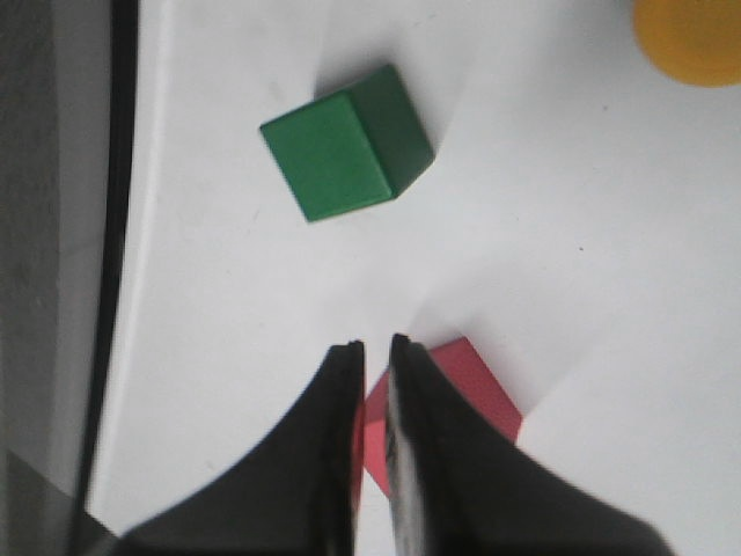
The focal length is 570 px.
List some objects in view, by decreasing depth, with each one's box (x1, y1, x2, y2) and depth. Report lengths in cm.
- red block: [365, 337, 522, 496]; 28.2 cm
- green block: [261, 66, 434, 221]; 21.2 cm
- orange round object: [633, 0, 741, 87]; 13.8 cm

